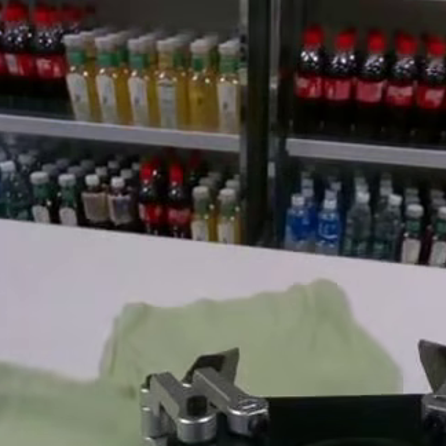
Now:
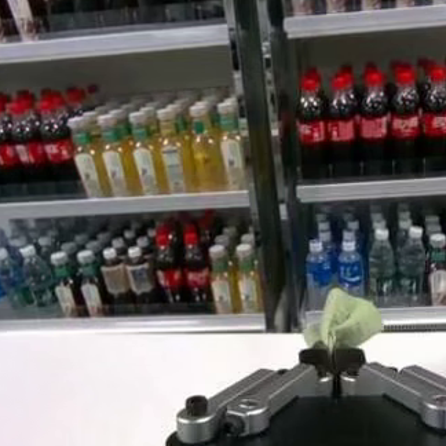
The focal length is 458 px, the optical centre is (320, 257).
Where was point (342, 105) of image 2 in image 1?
[341, 64]
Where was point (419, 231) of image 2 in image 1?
[398, 199]
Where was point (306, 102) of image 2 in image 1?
[306, 56]
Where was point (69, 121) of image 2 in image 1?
[64, 38]
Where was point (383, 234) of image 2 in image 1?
[364, 197]
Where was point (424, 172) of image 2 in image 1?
[411, 143]
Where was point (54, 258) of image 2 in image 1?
[34, 177]
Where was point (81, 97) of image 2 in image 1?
[78, 15]
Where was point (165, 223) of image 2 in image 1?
[151, 159]
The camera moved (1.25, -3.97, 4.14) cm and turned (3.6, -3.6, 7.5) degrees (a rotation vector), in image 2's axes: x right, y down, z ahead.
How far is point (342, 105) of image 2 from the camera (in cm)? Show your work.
Match in image 1: (341, 64)
Lens distortion: small
With the camera's turn undone = (341, 64) rotated by (-3.6, 3.6, -7.5) degrees = (346, 94)
Shift in y = 94 - 105 = -11 px
Pixels from centre = 94 - 257 = -163 px
Depth = (focal length × move down - pixels from centre × move ahead) / shift = (458 × (-3.97) - (-163) × 4.14) / (-11) = (-1818.26 - (-674.82)) / (-11) = -1143.44 / (-11) = 103.9 cm
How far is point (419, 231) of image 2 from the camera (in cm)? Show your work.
Match in image 1: (398, 199)
Lens distortion: small
With the camera's turn undone = (398, 199) rotated by (-3.6, 3.6, -7.5) degrees = (421, 216)
Shift in y = 216 - 231 = -15 px
Pixels from centre = 216 - 257 = -41 px
Depth = (focal length × move down - pixels from centre × move ahead) / shift = (458 × (-3.97) - (-41) × 4.14) / (-15) = (-1818.26 - (-169.74)) / (-15) = -1648.52 / (-15) = 109.9 cm
